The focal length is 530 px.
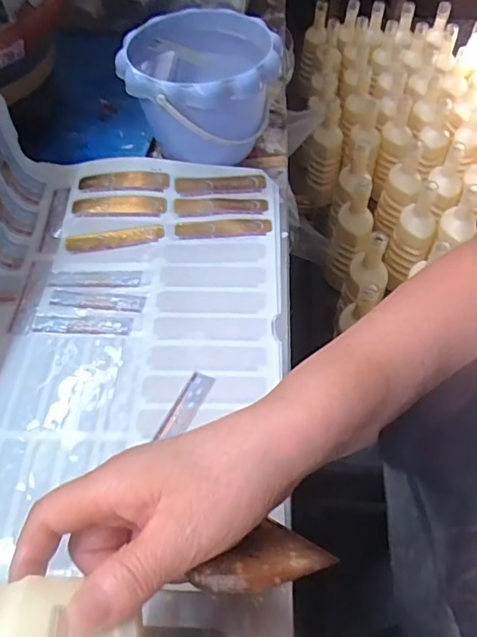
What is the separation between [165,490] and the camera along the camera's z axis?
0.235m

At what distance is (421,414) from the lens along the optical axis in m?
0.280

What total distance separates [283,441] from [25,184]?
1.354ft

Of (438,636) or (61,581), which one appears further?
(61,581)

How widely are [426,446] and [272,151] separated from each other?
416 mm

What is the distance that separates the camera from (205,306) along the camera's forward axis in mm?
458

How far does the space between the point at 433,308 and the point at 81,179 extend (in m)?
0.380

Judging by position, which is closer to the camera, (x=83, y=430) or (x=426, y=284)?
(x=426, y=284)

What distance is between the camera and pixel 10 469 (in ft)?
1.236

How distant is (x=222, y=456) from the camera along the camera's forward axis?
23.9 cm

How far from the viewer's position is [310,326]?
115.5cm

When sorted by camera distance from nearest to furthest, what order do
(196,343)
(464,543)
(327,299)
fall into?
(464,543) → (196,343) → (327,299)

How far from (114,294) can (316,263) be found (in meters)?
0.695

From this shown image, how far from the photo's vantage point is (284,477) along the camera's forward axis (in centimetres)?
24.3

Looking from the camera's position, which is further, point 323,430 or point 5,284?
point 5,284

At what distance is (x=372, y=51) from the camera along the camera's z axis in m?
1.464

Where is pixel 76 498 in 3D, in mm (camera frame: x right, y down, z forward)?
(-74, 83, 246)

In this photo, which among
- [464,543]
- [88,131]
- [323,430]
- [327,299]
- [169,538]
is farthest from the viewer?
[327,299]

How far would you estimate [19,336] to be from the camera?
444 mm

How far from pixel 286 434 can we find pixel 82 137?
0.478 m

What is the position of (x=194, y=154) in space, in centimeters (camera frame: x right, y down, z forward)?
(-4.4, -16.5, 53.5)

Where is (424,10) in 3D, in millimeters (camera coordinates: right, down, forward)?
(803, -1334, 2307)

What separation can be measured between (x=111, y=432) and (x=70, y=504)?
14.5cm
